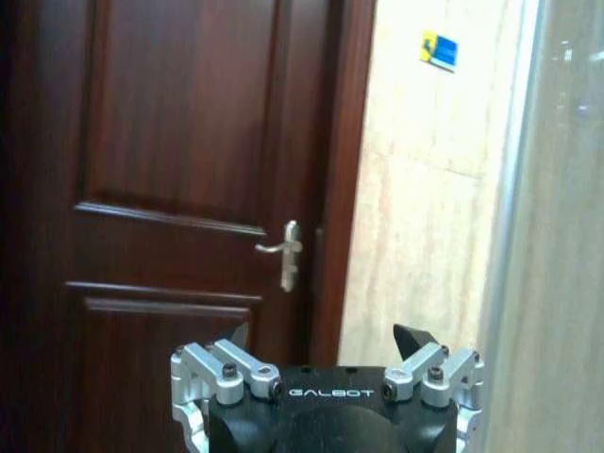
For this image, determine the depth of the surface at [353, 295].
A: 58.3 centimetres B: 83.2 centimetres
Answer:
B
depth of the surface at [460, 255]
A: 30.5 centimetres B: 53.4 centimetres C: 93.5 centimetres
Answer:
C
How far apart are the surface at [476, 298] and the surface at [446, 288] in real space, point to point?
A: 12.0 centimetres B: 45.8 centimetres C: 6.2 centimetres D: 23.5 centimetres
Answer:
A
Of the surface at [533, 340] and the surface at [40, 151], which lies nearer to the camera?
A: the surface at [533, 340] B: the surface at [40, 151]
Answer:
B
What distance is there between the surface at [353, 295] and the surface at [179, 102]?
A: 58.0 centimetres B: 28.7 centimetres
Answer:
A
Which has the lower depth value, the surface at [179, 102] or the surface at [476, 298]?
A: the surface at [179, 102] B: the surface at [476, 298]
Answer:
A
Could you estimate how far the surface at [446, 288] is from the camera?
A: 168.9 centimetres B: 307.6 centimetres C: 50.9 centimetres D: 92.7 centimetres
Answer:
D
